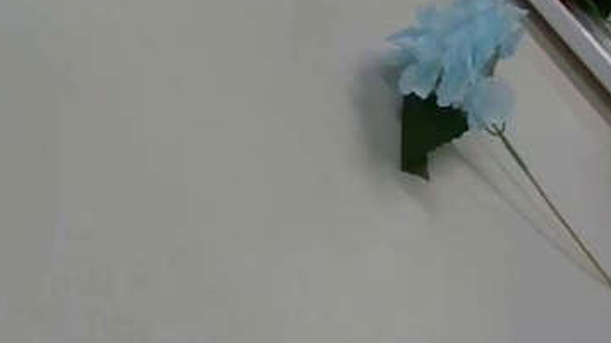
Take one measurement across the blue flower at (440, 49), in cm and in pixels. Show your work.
Actual size ≈ 8.9 cm
Edge pixels: (396, 43), (503, 59)
Size in pixels = sqrt((503 - 396)^2 + (59 - 43)^2) = 108 px
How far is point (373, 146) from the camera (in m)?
0.514
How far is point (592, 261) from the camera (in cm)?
56.4
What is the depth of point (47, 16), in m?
0.432
